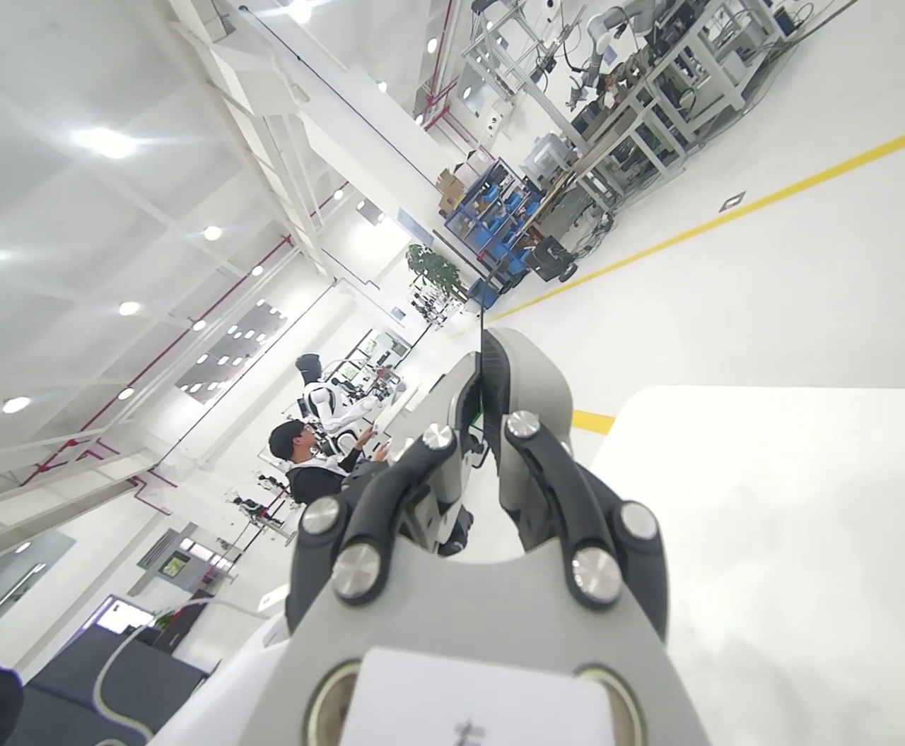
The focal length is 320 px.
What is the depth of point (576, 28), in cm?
342.9
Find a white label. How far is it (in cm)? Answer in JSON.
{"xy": [410, 698], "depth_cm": 4.3}
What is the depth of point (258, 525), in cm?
509.6
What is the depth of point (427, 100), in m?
6.079
